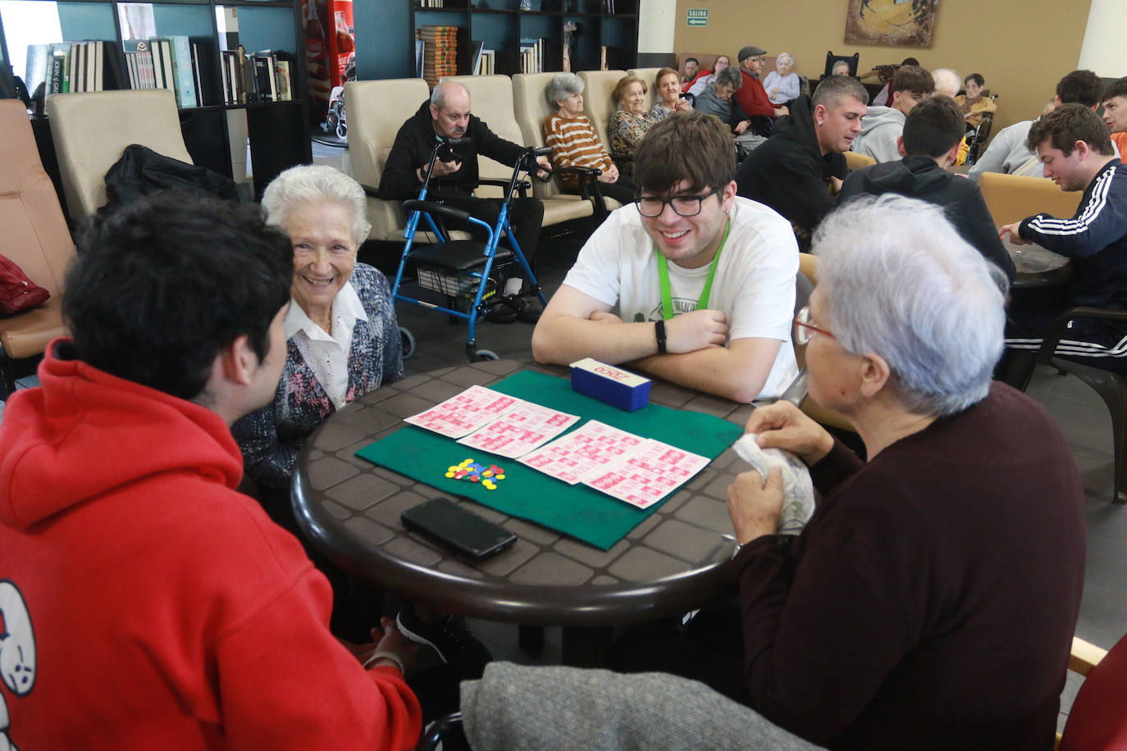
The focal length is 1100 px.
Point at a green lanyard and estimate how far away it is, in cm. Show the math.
Location: (666, 278)
Opposite edges: (662, 301), (731, 229)
Size in pixels = √((731 - 662)² + (301 - 229)²) = 100 px
Actual size ≈ 19.1 cm
Depth = focal length · actual size / size in pixels = 1100 · 19.1 / 100 = 210.1 cm
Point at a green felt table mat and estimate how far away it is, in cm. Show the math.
Location: (539, 486)
Opposite edges: (359, 456), (738, 436)
Size in pixels = √((738 - 359)² + (456 - 436)²) = 380 px
Actual size ≈ 57.6 cm
Depth = focal length · actual size / size in pixels = 1100 · 57.6 / 380 = 166.7 cm
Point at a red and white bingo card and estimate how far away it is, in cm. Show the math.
Location: (583, 452)
Opposite edges: (521, 463), (644, 438)
Size in pixels = √((644 - 521)² + (463 - 438)²) = 126 px
Actual size ≈ 19.2 cm
Depth = focal length · actual size / size in pixels = 1100 · 19.2 / 126 = 167.6 cm
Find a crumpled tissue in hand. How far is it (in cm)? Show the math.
Location: (789, 481)
Opposite edges: (750, 433), (808, 519)
Size in pixels = √((808 - 750)² + (519 - 433)²) = 104 px
Actual size ≈ 14.5 cm
Depth = focal length · actual size / size in pixels = 1100 · 14.5 / 104 = 153.4 cm
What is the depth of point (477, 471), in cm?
163.5
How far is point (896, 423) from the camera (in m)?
1.327
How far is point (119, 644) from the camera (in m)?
1.109
